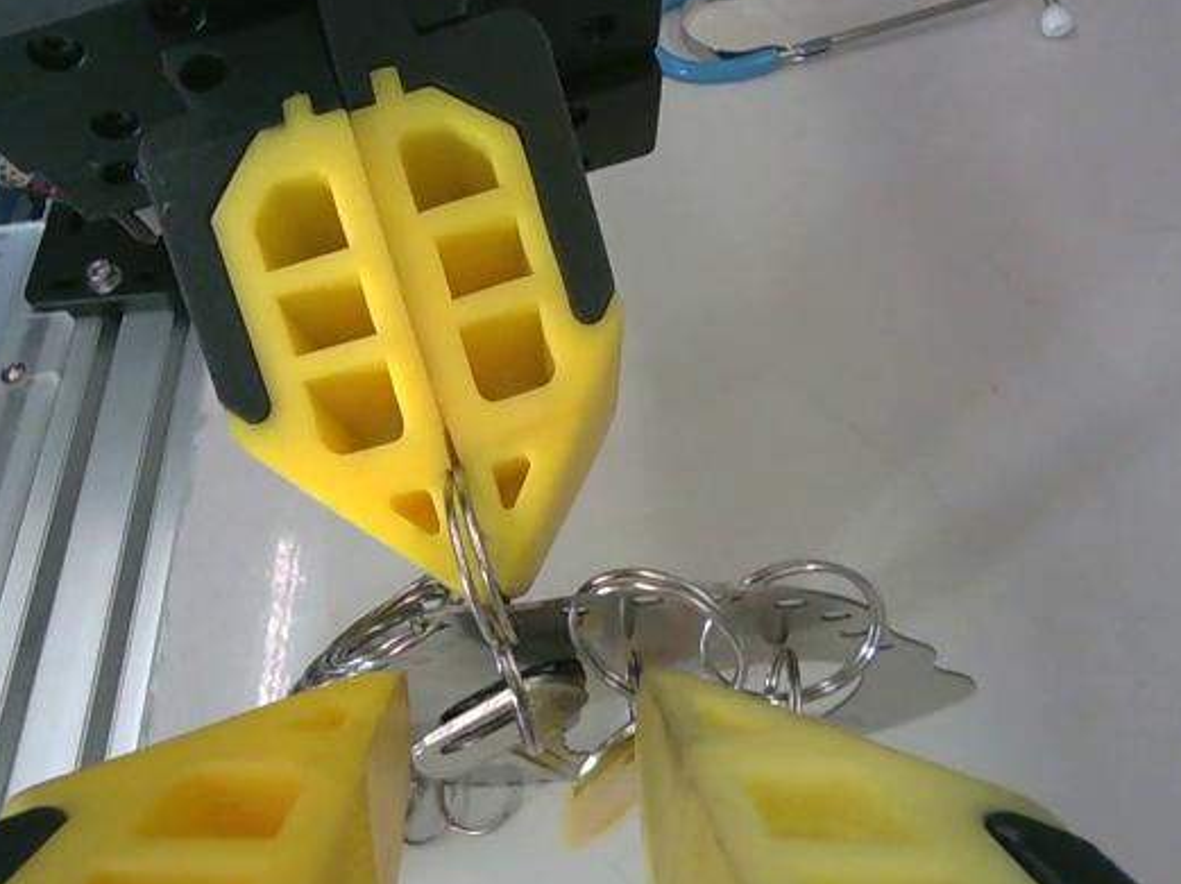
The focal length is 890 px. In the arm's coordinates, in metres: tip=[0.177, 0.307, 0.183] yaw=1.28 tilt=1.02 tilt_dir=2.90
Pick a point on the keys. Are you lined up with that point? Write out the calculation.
Keys: pixel (497, 717)
Spot straight below the gripper: (571, 857)
Error right in the picture: about -0.006 m
Error up in the picture: about 0.006 m
Picture right, in the arm's axes = (cos(yaw), sin(yaw)) = (cos(1.28), sin(1.28)) = (0.287, 0.958)
Picture up, in the arm's axes = (-sin(yaw), cos(yaw)) = (-0.958, 0.287)
Move = error right * picture right + error up * picture up = -0.006 * (0.287, 0.958) + 0.006 * (-0.958, 0.287) = (-0.007, -0.004) m
Target = tip + move = (0.177, 0.307) + (-0.007, -0.004) = (0.170, 0.303) m
Length of the move = sqrt((-0.007)^2 + (-0.004)^2) = 0.008 m
Lined up (within 0.02 m)? 0.008 < 0.02, so yes
